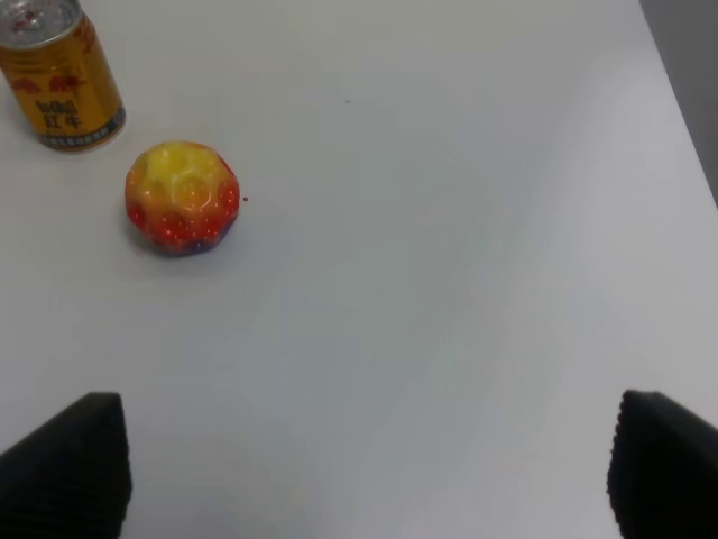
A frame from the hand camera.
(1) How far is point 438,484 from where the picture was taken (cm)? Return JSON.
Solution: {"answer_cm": 30.5}
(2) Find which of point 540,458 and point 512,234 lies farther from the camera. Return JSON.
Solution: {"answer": "point 512,234"}
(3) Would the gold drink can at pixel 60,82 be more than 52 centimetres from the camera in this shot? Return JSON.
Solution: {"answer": false}
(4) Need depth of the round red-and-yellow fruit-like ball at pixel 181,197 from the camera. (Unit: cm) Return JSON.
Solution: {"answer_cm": 34.2}
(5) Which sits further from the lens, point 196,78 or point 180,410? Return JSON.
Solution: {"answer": "point 196,78"}
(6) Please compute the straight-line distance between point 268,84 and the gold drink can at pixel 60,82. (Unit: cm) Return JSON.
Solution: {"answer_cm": 14.1}
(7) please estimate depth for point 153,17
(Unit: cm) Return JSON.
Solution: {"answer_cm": 52.1}
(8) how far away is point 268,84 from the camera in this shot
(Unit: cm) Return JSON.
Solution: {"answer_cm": 47.1}
